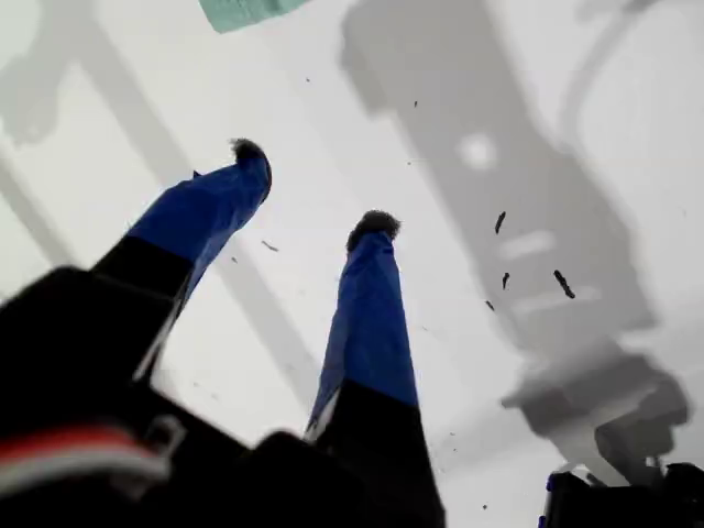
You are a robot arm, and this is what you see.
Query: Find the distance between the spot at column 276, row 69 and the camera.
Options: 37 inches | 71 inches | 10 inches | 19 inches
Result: 10 inches
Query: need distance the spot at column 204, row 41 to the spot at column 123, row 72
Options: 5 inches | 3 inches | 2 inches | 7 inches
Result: 2 inches
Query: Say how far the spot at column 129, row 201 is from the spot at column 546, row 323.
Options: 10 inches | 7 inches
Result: 10 inches
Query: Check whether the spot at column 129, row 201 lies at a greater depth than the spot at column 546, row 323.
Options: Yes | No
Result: Yes
